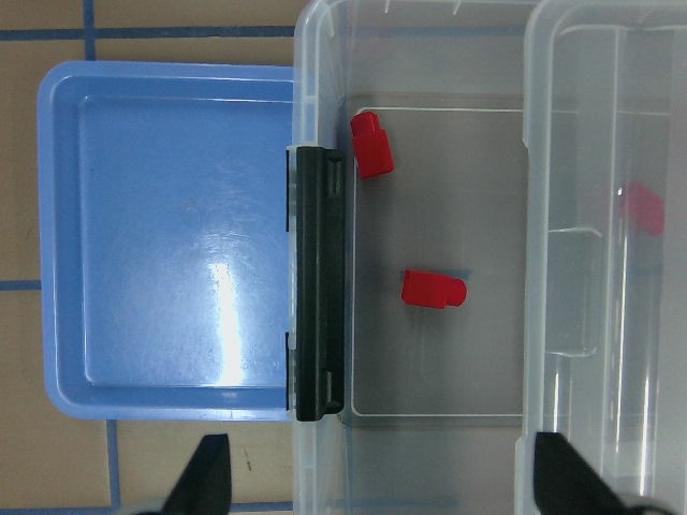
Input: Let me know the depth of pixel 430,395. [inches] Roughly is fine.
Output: 20 inches
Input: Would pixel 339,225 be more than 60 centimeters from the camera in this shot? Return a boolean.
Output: false
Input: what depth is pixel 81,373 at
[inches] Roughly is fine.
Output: 19 inches
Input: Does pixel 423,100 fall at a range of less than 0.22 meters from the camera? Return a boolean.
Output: false
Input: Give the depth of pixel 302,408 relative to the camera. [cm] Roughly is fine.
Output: 32 centimeters
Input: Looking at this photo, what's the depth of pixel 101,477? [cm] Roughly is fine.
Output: 50 centimeters
